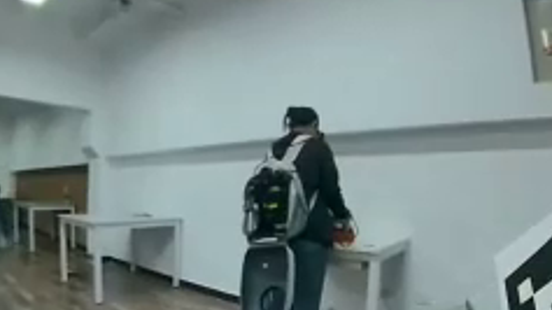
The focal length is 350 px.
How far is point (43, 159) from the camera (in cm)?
559.5
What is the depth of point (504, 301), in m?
0.135
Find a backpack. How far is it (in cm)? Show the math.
Pixel: (278, 208)
Opposite edges: (279, 159), (279, 243)
Span in pixels = 243 - 159 = 84 px
Physical span ≈ 41.3 cm
Distance from the camera = focal length · physical span / span in pixels = 350 · 41.3 / 84 = 172.1 cm
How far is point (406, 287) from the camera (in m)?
2.170
